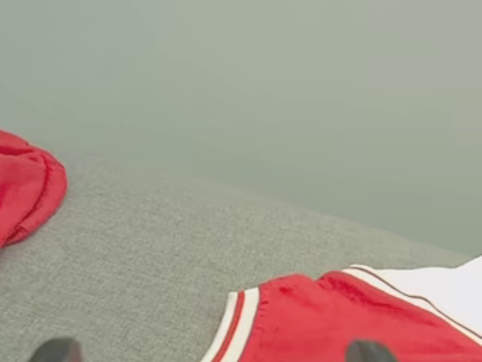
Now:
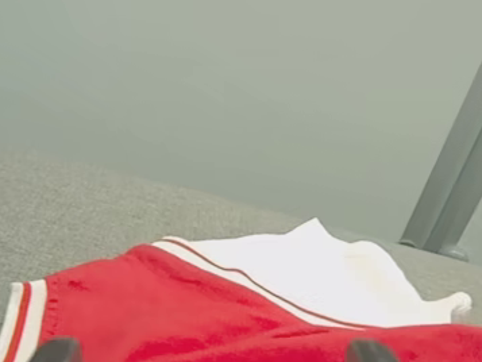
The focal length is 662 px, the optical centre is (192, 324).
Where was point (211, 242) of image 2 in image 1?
[392, 271]
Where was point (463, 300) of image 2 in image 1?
out of view
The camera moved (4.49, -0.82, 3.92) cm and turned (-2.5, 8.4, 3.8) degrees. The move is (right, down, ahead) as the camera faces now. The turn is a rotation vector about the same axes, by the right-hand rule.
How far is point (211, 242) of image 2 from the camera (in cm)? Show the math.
Match in image 1: (392, 271)
Lens distortion: small
Corrected for the turn = (392, 271) rotated by (2.5, -8.4, -3.8) degrees = (286, 234)
Shift in x = 286 - 211 = 75 px
Pixels from centre = 286 - 192 = 94 px
Depth = (focal length × move right - pixels from centre × move ahead) / shift = (662 × 4.49 - 94 × 3.92) / 75 = (2972.38 - 368.48) / 75 = 2603.9 / 75 = 34.7 cm
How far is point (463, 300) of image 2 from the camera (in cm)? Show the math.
Match in image 1: out of view, so can't triangulate
Depth ≈ 35.1 cm
